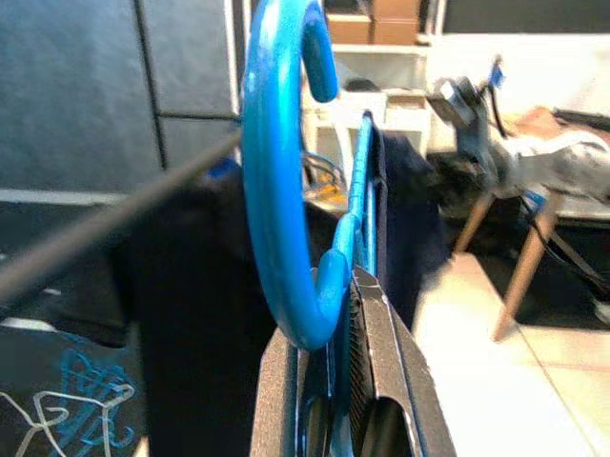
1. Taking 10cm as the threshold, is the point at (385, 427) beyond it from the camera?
no
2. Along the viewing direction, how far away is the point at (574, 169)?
~42.7cm
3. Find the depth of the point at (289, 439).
~6.0cm
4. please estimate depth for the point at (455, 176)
~39.3cm
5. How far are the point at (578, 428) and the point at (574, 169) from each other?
~94.3cm
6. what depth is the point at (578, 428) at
~102.3cm
